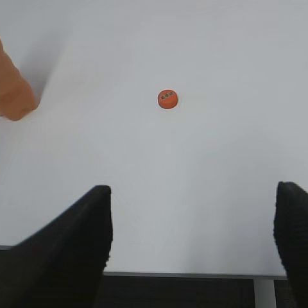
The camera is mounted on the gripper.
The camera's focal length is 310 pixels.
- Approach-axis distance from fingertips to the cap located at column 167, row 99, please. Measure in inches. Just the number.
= 13.4
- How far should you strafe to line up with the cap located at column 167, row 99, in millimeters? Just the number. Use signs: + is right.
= -33
